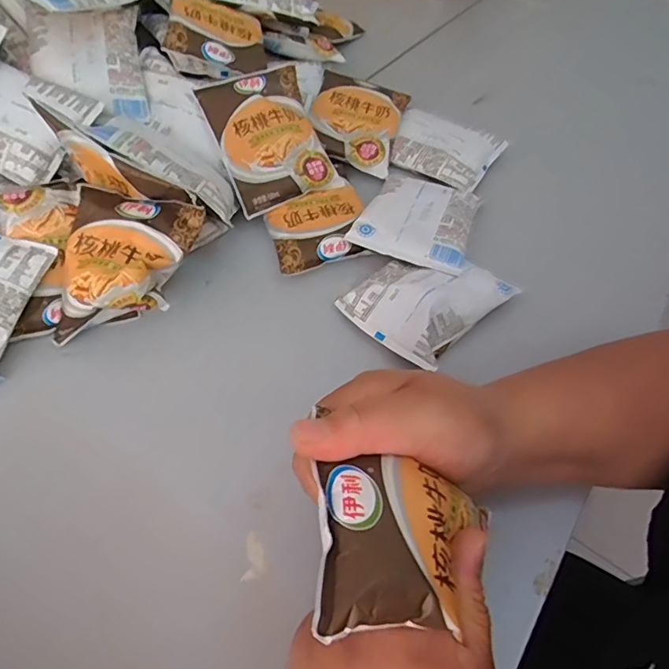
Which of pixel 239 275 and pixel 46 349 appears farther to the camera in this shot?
pixel 239 275

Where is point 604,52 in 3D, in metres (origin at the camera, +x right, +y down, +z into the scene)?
(0.532, -0.558, 1.000)

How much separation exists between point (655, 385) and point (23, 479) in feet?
1.275

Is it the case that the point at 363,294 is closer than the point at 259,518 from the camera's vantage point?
No

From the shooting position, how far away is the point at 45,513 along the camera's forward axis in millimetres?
322

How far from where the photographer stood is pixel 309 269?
43.2 centimetres

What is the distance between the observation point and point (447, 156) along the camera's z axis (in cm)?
51.1

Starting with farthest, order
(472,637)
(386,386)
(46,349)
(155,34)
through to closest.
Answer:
(155,34), (46,349), (386,386), (472,637)

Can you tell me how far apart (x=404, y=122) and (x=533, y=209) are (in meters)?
1.315

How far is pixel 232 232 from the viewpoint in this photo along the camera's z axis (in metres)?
0.460

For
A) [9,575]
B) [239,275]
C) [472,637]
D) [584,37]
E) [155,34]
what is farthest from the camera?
[584,37]

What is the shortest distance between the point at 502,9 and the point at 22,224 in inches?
33.79

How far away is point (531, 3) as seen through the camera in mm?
846

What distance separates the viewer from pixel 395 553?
20.3cm

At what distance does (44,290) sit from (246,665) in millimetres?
285

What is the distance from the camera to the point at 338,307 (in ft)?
1.363

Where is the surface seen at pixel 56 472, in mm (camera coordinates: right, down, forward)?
(-178, 88, 336)

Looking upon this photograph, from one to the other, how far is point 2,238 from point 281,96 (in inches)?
10.35

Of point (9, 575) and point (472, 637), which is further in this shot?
point (9, 575)

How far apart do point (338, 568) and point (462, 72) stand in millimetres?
1126

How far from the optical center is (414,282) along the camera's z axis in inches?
15.88

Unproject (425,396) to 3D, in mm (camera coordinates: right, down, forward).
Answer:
(42, 29, 245)

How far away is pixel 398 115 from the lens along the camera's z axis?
0.539m
